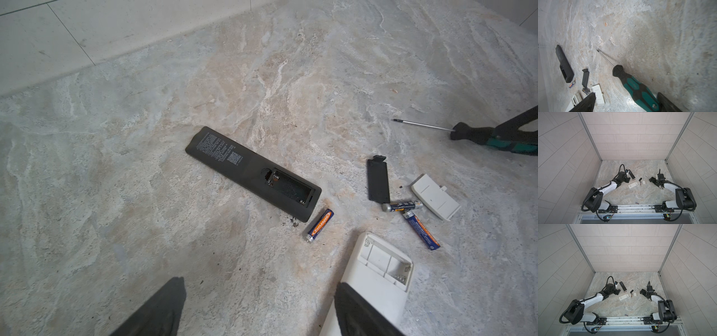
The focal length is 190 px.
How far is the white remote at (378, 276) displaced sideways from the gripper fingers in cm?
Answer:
Right 11.6 centimetres
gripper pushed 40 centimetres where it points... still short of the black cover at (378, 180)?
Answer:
No
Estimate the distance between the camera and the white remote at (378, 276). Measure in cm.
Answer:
18.0 centimetres
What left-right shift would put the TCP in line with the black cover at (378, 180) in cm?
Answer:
Right 15.3 centimetres
